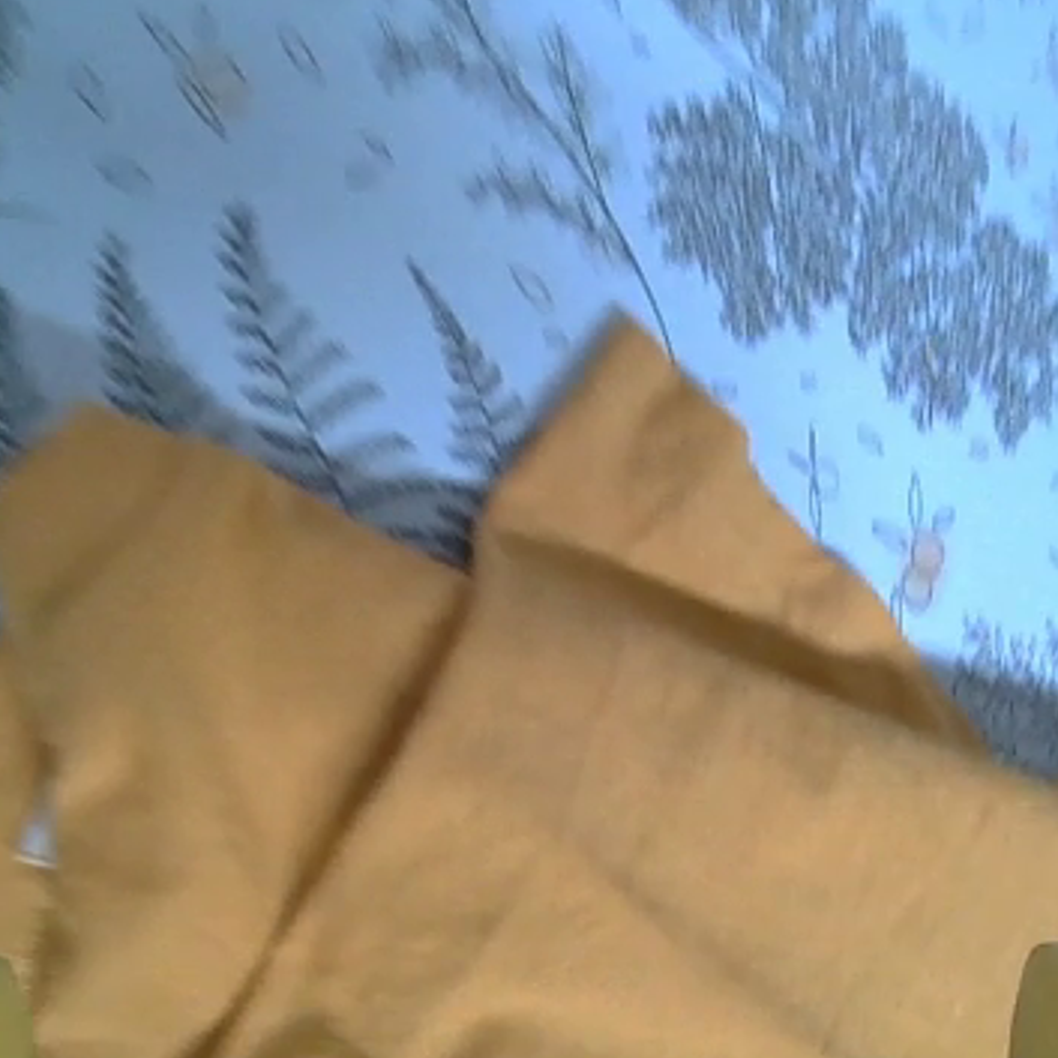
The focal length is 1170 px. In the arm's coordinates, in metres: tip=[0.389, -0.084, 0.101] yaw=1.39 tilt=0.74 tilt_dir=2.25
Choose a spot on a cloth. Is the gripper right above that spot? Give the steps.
Cloth: pixel (552, 918)
Spot straight below the gripper: (240, 876)
Offset right in the picture ≈ 0.042 m
Offset up in the picture ≈ -0.009 m
Picture right, in the arm's axes = (cos(yaw), sin(yaw)) = (cos(1.39), sin(1.39)) = (0.180, 0.984)
Picture up, in the arm's axes = (-sin(yaw), cos(yaw)) = (-0.984, 0.180)
Move = offset right × picture right + offset up × picture up = 0.042 × (0.180, 0.984) + (-0.009) × (-0.984, 0.180) = (0.016, 0.040) m
Goal = tip + move = (0.389, -0.084) + (0.016, 0.040) = (0.405, -0.044) m
Distance to move = √(0.016² + 0.040²) = 0.043 m
Lined up (within 0.02 m)? 0.043 ≥ 0.02, so no
